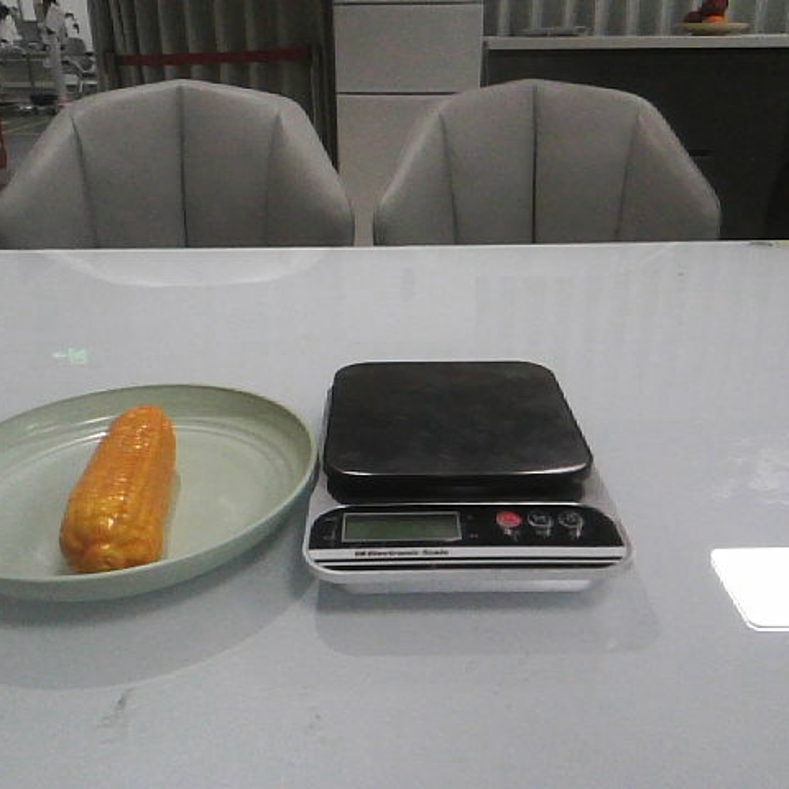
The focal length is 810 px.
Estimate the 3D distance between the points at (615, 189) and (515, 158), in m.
0.157
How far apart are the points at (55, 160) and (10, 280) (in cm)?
35.5
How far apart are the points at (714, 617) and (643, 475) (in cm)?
12.5
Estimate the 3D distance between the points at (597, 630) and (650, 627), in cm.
2.3
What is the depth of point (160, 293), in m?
0.811
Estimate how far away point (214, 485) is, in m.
0.445
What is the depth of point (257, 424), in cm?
49.0
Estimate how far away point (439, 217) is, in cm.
118.1
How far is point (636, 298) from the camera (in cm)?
77.8
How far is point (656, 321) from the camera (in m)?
0.717
